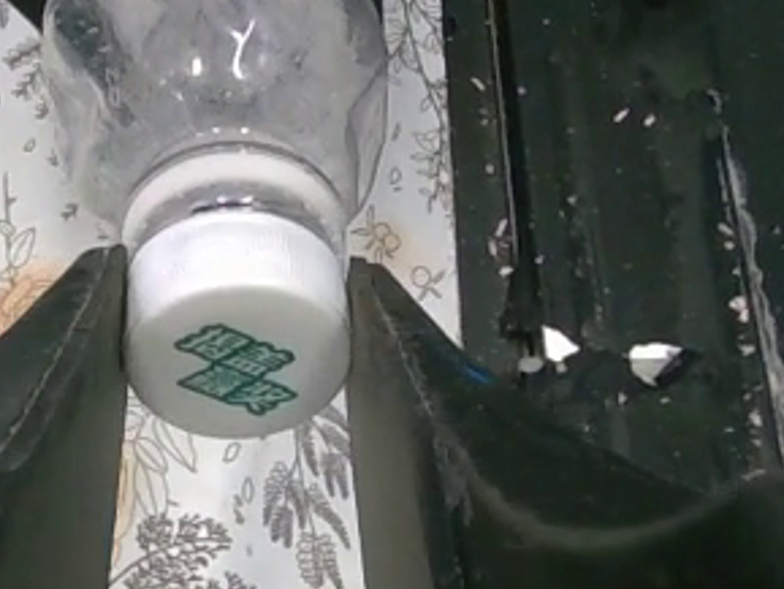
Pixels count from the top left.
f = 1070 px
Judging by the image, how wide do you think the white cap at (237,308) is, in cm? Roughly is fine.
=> 3 cm
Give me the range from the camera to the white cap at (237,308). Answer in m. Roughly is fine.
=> 0.13 m
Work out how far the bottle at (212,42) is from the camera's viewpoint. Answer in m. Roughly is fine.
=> 0.15 m
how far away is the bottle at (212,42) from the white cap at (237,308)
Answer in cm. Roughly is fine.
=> 4 cm
